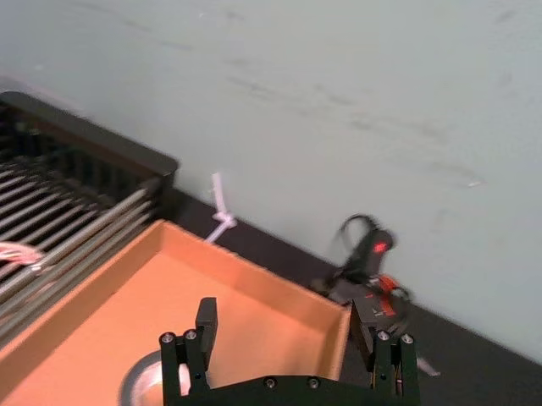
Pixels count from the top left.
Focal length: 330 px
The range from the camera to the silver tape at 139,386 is 23.2 cm.
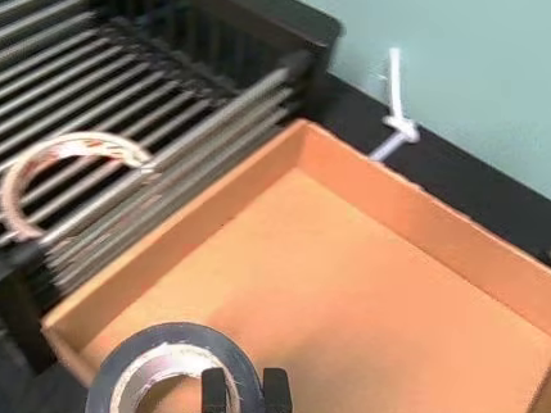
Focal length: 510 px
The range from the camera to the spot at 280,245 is 30.7 cm.
